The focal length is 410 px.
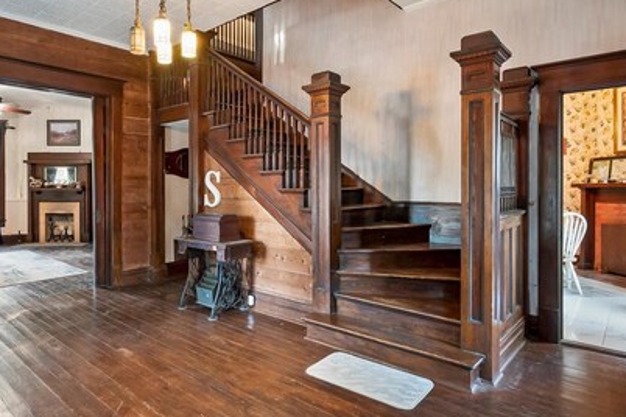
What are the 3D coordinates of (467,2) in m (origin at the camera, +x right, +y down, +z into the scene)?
(1.40, -1.92, 3.90)

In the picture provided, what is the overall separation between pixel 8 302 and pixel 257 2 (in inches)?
167

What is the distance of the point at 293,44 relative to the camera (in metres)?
5.42

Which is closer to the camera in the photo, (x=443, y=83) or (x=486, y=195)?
(x=486, y=195)

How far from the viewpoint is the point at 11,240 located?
28.9 feet

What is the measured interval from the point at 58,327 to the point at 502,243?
3739 mm

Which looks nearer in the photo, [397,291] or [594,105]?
[397,291]

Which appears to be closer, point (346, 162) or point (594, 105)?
point (346, 162)

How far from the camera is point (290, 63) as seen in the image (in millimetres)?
5498

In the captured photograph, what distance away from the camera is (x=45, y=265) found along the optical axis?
6.41 m

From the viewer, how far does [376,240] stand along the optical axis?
4.00 m

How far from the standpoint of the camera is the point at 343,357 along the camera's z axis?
10.4 ft

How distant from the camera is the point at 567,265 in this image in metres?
5.32

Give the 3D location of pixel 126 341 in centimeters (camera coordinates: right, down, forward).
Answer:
(-157, 111, 330)

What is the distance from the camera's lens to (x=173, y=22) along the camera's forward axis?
442 cm

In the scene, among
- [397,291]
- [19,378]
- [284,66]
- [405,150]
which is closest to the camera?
[19,378]

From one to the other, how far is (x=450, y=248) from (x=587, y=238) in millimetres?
4082

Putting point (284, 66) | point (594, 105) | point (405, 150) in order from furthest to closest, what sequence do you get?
point (594, 105) → point (284, 66) → point (405, 150)

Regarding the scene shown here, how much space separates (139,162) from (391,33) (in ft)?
11.3

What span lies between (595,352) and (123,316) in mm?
4024

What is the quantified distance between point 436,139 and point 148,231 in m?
3.73

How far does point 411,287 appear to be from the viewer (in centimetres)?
346

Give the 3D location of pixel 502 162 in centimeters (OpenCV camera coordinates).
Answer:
(137, -35, 324)
